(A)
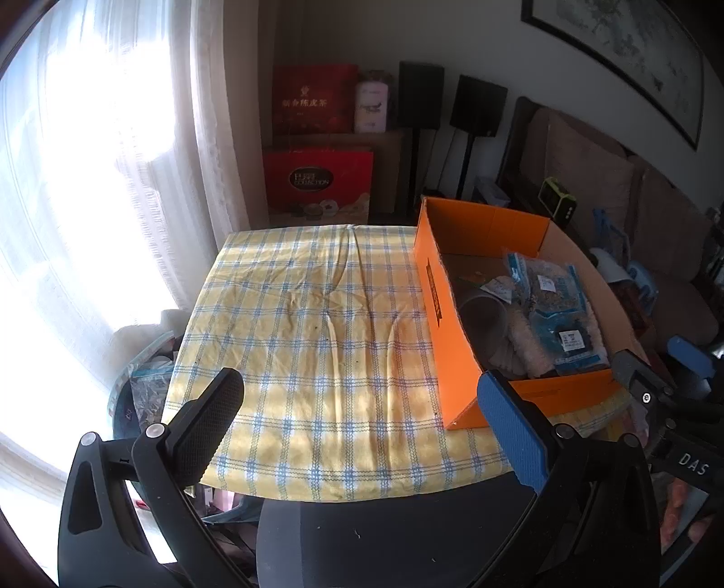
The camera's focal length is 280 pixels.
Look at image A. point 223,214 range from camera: 46 centimetres
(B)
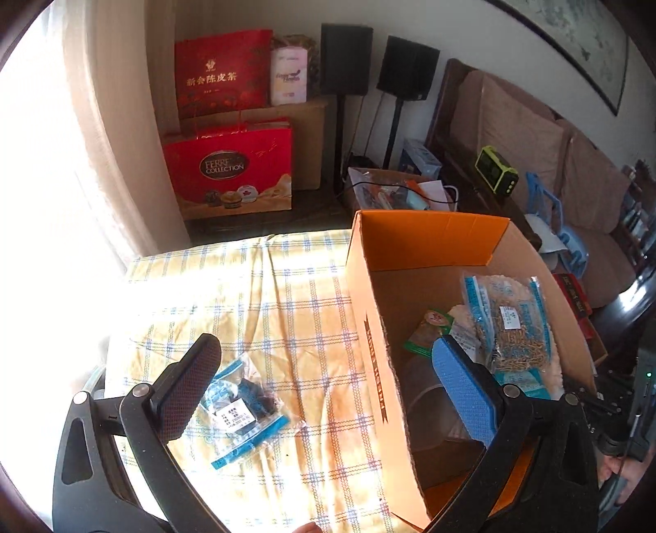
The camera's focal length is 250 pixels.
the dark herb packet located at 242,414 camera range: 20 centimetres
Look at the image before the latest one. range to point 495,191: 98 centimetres
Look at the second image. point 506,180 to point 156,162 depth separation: 15 centimetres
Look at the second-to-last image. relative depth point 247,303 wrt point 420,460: 13 centimetres
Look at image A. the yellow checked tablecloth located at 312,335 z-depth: 31 centimetres
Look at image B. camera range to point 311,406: 21 centimetres
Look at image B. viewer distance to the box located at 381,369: 17 centimetres
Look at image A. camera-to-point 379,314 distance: 34 centimetres
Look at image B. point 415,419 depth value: 20 centimetres
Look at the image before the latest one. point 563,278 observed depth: 32 centimetres
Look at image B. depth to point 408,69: 60 centimetres
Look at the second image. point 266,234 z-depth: 62 centimetres
